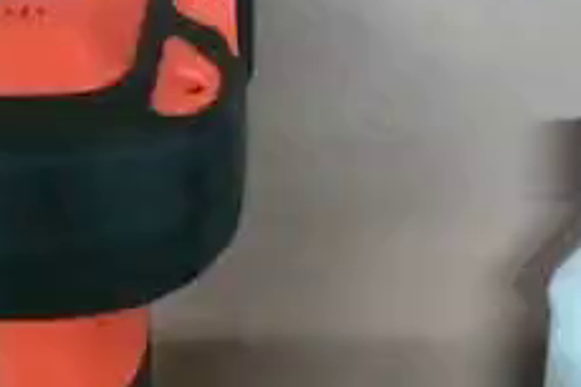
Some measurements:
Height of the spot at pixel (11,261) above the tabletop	9.7 centimetres.
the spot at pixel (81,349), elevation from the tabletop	8.0 centimetres.
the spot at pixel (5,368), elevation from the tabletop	7.9 centimetres.
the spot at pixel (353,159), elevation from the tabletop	0.0 centimetres.
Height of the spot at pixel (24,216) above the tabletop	9.7 centimetres.
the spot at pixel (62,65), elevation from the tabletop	8.0 centimetres.
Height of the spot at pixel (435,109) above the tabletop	0.0 centimetres.
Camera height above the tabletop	22.8 centimetres.
